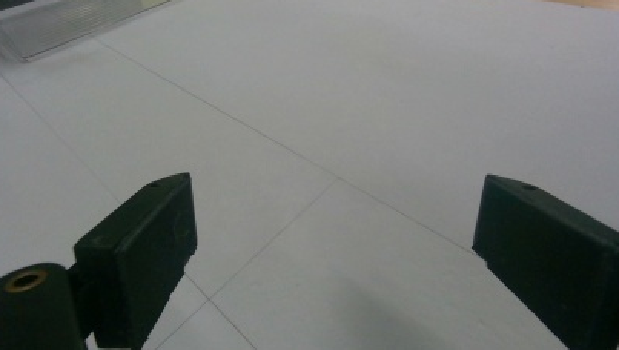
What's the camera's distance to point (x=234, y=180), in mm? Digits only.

196

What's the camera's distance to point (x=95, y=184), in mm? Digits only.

203

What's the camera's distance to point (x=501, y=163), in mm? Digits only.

189

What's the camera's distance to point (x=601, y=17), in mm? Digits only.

295

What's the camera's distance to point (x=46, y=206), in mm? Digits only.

194

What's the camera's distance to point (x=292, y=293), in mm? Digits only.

147

